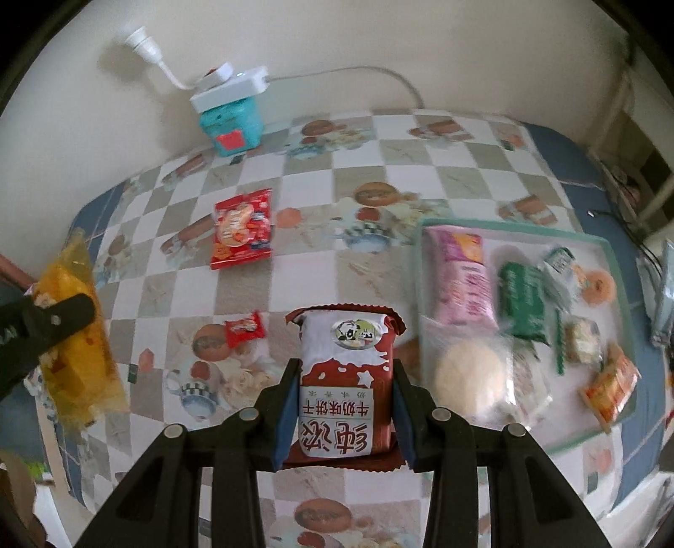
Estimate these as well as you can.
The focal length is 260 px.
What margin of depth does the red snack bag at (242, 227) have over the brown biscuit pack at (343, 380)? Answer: 15 cm.
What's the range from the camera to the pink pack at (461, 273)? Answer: 20 cm.
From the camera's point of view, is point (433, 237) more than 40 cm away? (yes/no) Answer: No.
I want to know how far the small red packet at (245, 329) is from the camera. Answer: 23 cm.
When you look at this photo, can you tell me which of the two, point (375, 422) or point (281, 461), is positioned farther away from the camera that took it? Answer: Point (375, 422).
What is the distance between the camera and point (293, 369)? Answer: 10 cm.
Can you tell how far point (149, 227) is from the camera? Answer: 31 cm.
